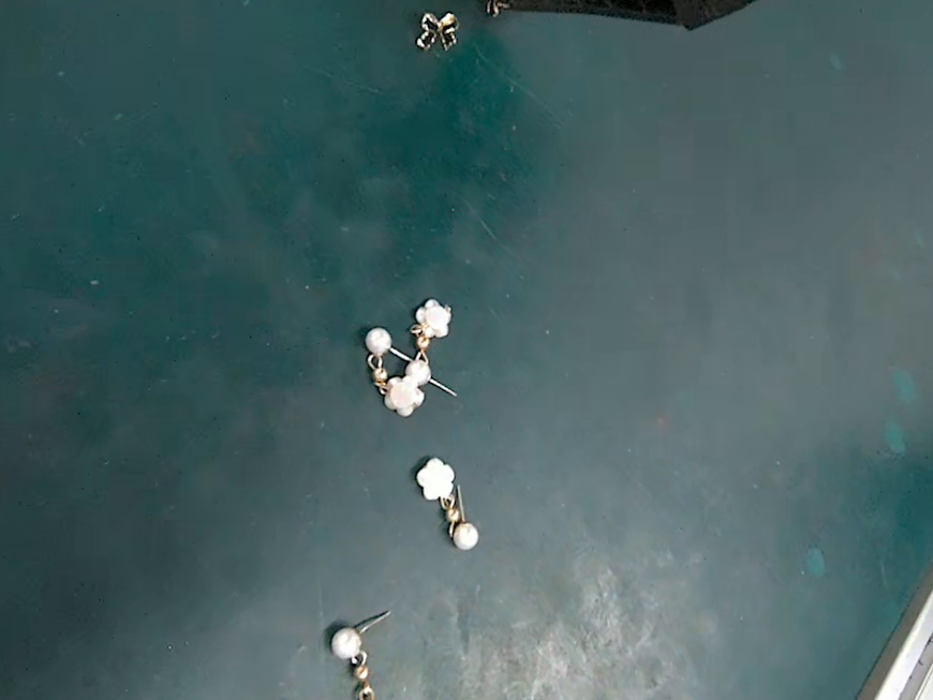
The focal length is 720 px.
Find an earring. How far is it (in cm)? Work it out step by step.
Pixel: (438, 476)
Endpoints: (428, 460), (468, 549)
Apparent size = √((468 − 428)² + (549 − 460)²) = 98 px
Physical size ≈ 2.9 cm
Distance from the camera = focal length × physical size / apparent size = 720 × 2.9 / 98 = 21.3 cm
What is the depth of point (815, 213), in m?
0.36
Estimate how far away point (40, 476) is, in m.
0.18
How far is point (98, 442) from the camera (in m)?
0.19
